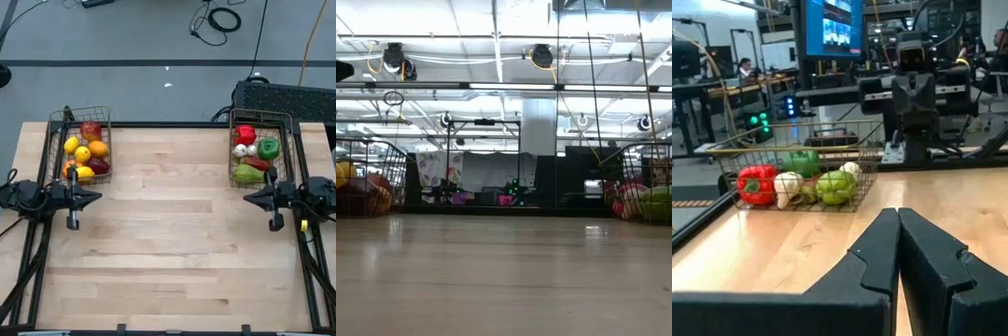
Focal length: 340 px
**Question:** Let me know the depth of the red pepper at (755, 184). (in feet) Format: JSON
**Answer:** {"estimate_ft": 2.1}

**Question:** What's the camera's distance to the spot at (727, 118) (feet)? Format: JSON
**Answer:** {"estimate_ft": 16.9}

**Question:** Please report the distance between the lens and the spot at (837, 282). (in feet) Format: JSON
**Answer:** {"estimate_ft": 0.2}

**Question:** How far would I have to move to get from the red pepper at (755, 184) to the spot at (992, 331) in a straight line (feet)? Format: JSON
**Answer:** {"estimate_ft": 2.0}

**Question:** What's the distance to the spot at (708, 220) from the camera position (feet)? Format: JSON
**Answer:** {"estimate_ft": 2.0}

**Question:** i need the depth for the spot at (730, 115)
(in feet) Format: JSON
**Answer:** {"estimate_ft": 16.8}

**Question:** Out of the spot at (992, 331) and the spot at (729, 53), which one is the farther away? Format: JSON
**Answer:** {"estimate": "spot at (729, 53)"}

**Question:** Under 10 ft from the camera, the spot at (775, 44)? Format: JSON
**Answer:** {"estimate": false}

